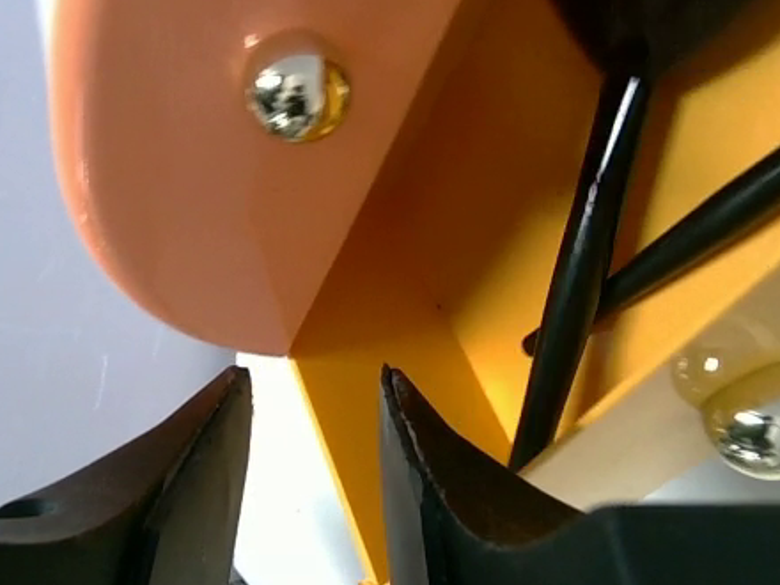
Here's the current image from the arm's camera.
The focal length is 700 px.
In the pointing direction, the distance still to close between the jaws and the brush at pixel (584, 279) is 46 millimetres.
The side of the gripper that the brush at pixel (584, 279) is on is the right.
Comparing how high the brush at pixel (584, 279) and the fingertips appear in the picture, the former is higher.
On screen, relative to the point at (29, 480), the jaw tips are higher.
